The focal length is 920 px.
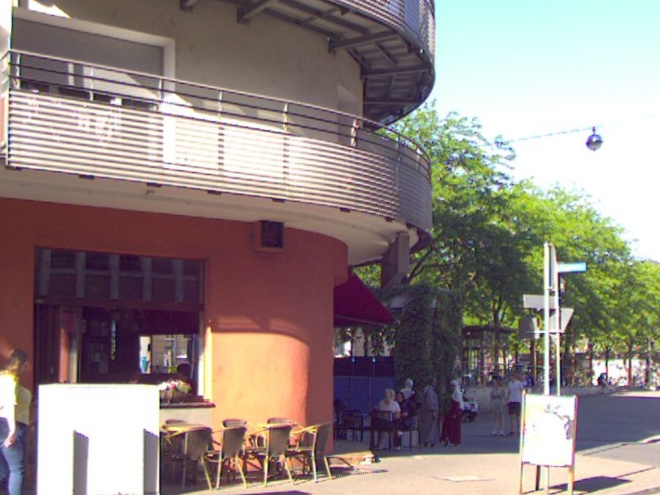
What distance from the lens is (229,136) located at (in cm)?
1240

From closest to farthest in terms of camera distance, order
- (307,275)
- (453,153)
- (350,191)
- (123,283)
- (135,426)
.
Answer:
(135,426) → (350,191) → (307,275) → (123,283) → (453,153)

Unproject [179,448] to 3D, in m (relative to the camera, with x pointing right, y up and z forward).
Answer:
(-1.94, -2.46, 11.44)

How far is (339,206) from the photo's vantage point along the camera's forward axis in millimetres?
13722

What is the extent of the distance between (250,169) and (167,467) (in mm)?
4259

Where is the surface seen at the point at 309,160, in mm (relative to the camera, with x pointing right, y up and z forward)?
(-319, 1166, 13099)

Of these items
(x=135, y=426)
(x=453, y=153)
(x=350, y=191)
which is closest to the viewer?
(x=135, y=426)

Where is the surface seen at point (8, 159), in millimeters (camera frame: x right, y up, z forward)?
(-3768, 1002, 10512)

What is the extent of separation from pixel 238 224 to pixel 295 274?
128cm

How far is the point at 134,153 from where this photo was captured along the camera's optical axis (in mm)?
11492

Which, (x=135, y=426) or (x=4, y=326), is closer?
(x=135, y=426)

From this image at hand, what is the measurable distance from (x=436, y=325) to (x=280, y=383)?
75.9ft

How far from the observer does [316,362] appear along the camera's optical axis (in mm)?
15045

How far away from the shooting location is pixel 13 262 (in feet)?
38.8

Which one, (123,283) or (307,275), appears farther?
(123,283)

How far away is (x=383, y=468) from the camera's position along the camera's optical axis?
13.6m

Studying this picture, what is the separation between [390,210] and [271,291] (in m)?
2.20

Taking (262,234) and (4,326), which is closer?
(4,326)

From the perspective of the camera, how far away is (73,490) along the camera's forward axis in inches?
333

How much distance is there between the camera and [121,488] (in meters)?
8.68

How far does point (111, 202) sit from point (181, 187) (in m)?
1.21

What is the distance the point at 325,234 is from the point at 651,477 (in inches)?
244

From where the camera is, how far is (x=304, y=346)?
48.3ft
